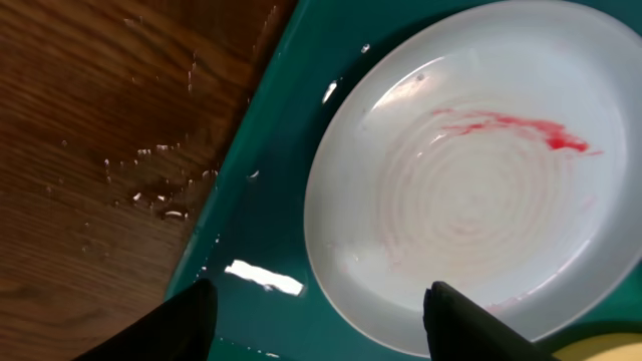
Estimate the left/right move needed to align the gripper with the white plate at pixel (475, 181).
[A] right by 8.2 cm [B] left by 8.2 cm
[A]
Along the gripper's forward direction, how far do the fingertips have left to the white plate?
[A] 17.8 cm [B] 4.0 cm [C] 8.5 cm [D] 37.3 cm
[C]
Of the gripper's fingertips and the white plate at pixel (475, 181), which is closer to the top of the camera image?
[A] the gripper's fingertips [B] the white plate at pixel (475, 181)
[B]
